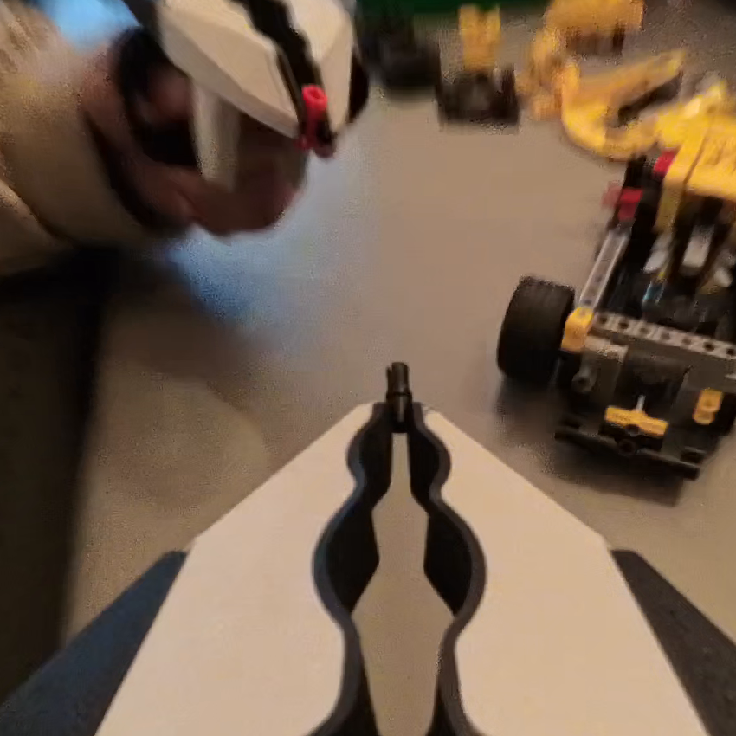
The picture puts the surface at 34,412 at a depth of 0.314 metres.
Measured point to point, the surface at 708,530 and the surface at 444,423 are 0.178 metres apart.
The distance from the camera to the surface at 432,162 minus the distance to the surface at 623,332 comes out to 0.209 metres.
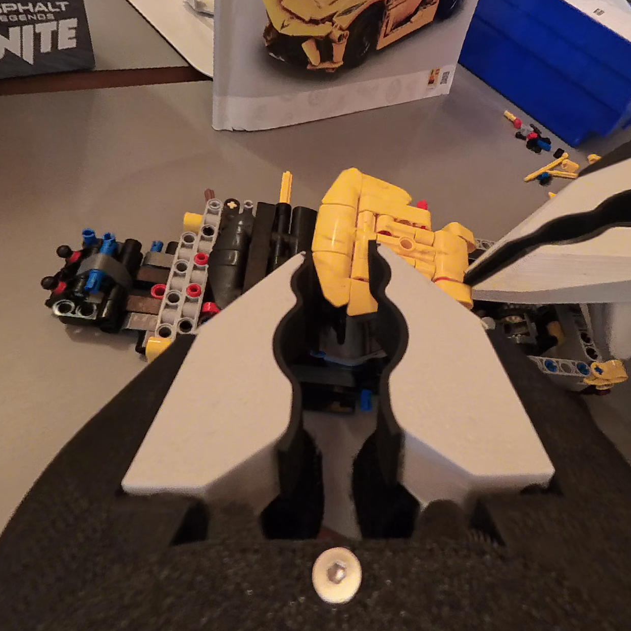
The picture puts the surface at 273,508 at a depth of 0.162 metres.
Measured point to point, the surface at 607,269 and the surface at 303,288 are 0.097 metres apart.
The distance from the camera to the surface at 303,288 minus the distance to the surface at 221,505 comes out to 0.051 metres.
